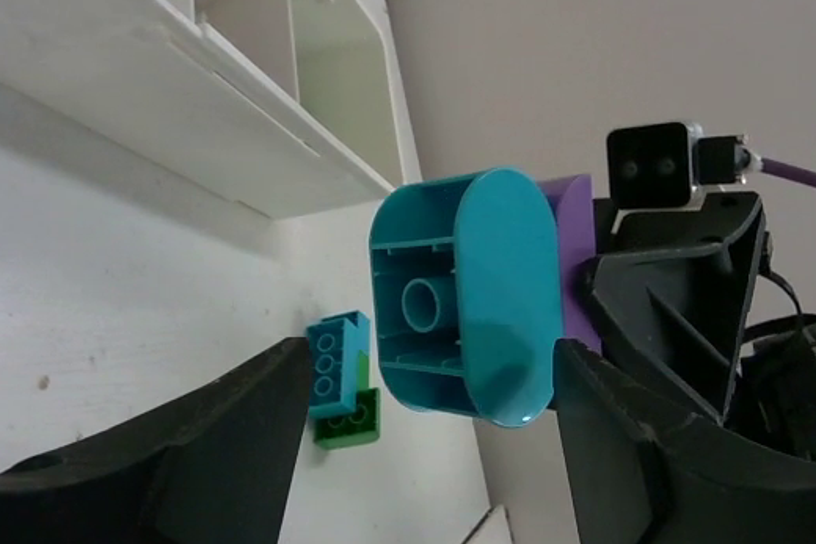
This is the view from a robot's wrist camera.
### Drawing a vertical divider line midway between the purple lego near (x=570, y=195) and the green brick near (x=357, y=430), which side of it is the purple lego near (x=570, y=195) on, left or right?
right

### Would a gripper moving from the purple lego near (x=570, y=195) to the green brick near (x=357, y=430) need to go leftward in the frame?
yes

